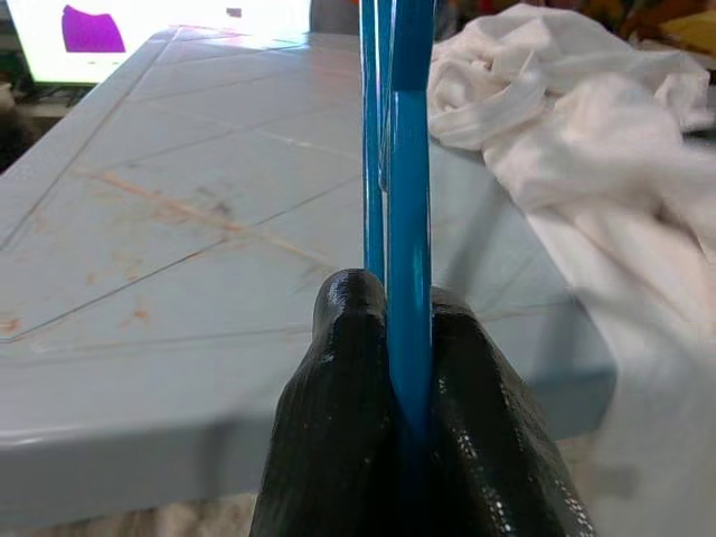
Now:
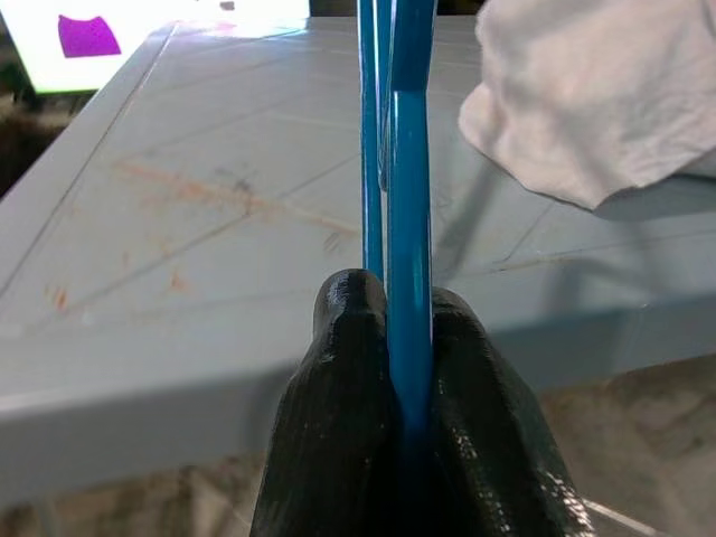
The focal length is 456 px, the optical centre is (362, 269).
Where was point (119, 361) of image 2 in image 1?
[64, 400]
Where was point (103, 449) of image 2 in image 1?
[40, 492]
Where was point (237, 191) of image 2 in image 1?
[216, 214]
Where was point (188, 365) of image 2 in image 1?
[139, 408]
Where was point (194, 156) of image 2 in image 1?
[177, 171]
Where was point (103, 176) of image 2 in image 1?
[79, 187]
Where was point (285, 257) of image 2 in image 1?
[258, 292]
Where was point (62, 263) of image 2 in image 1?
[20, 282]
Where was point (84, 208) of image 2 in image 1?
[54, 221]
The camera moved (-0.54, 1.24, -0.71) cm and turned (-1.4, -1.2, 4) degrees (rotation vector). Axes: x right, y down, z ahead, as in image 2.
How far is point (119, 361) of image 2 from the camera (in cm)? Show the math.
In image 1: (64, 400)
Lens distortion: small
Corrected for the turn = (64, 400) rotated by (1.4, 1.2, -4) degrees = (89, 406)
Shift in y = 406 - 361 = 45 px
Pixels from centre = 406 - 269 = 137 px
Depth = (focal length * move down - pixels from centre * move ahead) / shift = (456 * 1.24 - 137 * (-0.71)) / 45 = (565.44 - (-97.27)) / 45 = 662.71 / 45 = 14.7 cm
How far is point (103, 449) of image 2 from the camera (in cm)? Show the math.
In image 1: (40, 492)
Lens distortion: small
Corrected for the turn = (40, 492) rotated by (1.4, 1.2, -4) degrees = (73, 496)
Shift in y = 496 - 449 = 47 px
Pixels from centre = 496 - 269 = 227 px
Depth = (focal length * move down - pixels from centre * move ahead) / shift = (456 * 1.24 - 227 * (-0.71)) / 47 = (565.44 - (-161.17)) / 47 = 726.61 / 47 = 15.5 cm
